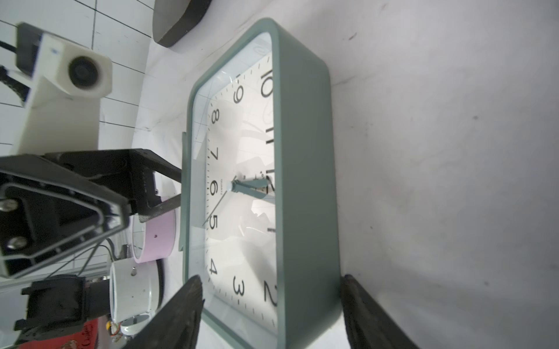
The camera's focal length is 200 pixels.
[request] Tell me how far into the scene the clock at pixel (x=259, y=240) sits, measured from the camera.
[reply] 10.4 cm.
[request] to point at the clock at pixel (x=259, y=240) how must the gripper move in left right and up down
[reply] Left: 0.8 cm / up: 1.2 cm.
